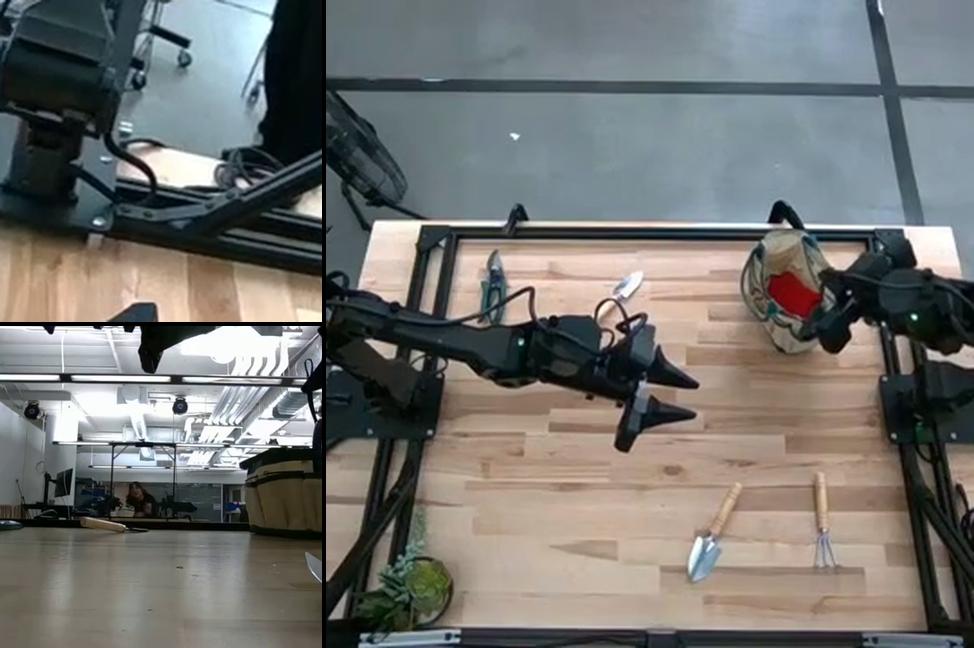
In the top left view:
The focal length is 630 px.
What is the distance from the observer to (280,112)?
203.6 centimetres

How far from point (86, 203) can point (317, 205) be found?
11.10 inches

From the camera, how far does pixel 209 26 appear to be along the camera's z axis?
4078 millimetres

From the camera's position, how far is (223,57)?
367.3 cm

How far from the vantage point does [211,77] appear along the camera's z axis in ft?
11.020

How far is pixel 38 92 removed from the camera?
1.620ft

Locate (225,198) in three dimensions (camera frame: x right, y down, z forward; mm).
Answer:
(59, 34, 569)

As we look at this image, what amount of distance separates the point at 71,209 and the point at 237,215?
146mm

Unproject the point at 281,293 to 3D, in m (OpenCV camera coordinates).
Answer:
(0.111, 0.121, 0.560)

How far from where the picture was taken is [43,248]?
1.761 feet

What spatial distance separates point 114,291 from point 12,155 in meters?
0.147

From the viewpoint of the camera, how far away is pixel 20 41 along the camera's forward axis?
0.491m

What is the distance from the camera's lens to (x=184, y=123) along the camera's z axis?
2.816 m

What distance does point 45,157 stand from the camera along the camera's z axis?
1.750ft

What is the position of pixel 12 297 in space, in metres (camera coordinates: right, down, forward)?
(-0.109, 0.102, 0.477)
